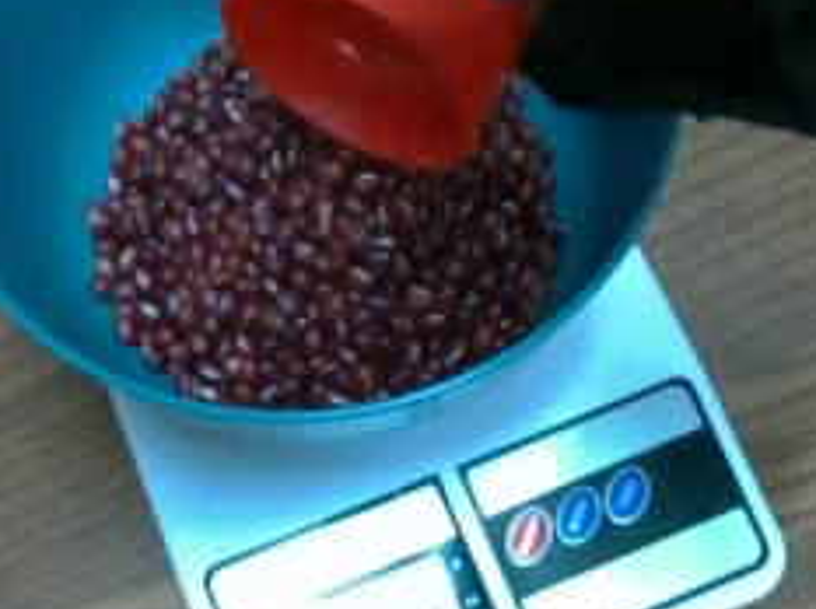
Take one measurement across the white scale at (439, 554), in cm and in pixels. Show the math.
Real span ≈ 15.1 cm
Edge pixels: (192, 601), (717, 396)
Span in the image = √((717 - 192)² + (601 - 396)²) = 564 px
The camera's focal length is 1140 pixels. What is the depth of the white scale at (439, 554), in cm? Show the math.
Distance = focal length × real span / span in the image = 1140 × 15.1 / 564 = 30.5 cm
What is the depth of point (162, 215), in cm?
29.7
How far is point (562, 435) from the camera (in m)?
0.31
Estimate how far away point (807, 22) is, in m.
0.12
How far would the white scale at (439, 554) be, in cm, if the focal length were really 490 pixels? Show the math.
Distance = focal length × real span / span in the image = 490 × 15.1 / 564 = 13.1 cm
